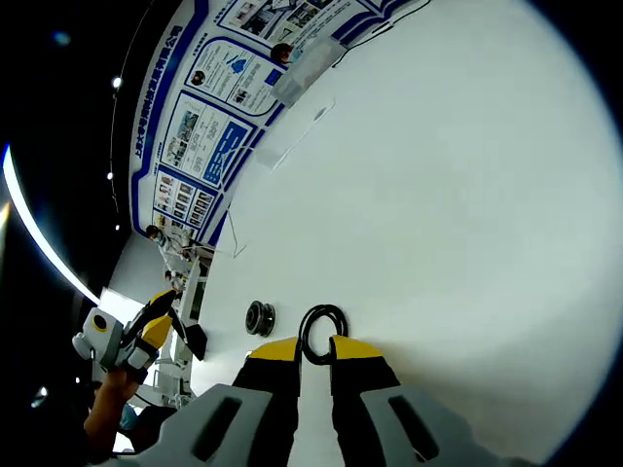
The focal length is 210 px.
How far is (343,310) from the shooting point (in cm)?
14.4

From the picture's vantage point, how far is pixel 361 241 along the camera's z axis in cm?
15.8

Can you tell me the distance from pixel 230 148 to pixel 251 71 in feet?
3.297

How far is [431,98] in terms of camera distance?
0.142m

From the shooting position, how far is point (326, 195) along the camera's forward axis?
23.3 centimetres

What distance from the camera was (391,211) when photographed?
14.3 centimetres

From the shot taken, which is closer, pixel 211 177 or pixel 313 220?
pixel 313 220

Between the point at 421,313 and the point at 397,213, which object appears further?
the point at 397,213

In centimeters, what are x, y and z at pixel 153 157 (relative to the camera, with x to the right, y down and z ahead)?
(-228.2, -118.1, 204.1)

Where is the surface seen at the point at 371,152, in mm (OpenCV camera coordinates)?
(58, -91, 192)

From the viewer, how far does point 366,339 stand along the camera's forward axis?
0.386 feet

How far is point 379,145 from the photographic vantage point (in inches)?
7.33

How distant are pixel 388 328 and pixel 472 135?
0.473 ft

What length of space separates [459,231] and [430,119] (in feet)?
0.371

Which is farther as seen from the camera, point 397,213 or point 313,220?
point 313,220

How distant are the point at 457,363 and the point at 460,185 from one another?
0.102m

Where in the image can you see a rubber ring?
[322,329]

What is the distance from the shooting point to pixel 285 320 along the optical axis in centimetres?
19.8
